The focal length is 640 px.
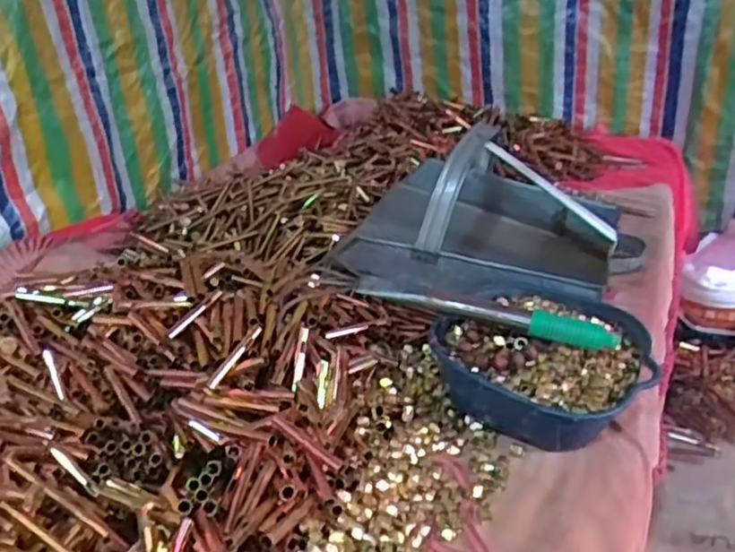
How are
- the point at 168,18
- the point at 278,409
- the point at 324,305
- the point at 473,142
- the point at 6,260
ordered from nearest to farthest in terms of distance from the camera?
the point at 278,409, the point at 324,305, the point at 473,142, the point at 6,260, the point at 168,18

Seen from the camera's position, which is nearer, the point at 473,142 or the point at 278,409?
the point at 278,409

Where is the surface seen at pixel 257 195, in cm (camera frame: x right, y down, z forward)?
(-19.9, -14.6, 116.2)

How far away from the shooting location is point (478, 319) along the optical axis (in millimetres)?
668

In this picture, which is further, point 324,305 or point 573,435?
point 324,305

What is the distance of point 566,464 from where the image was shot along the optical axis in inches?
25.22

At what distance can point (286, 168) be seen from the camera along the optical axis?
1211 mm

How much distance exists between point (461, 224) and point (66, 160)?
68.6 centimetres

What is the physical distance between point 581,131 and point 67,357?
138.6cm

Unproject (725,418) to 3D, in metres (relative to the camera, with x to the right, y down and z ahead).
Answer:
(0.766, 0.304, 1.371)

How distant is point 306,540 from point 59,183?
2.744 feet

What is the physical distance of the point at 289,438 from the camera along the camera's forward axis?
23.34 inches

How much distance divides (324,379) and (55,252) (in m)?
0.68

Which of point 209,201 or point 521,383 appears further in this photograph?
point 209,201

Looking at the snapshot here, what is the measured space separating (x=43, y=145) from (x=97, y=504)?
729 mm

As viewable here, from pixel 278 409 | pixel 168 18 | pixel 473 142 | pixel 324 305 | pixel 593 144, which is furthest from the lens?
pixel 593 144

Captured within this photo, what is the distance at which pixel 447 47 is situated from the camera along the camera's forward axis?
5.243 feet

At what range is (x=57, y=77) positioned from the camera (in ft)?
3.51

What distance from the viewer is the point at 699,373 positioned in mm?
1483

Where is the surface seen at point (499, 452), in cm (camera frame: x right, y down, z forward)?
(13.6, 18.1, 65.9)

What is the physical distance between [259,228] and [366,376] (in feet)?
1.51

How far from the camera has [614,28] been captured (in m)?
1.59

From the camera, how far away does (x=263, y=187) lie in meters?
1.17
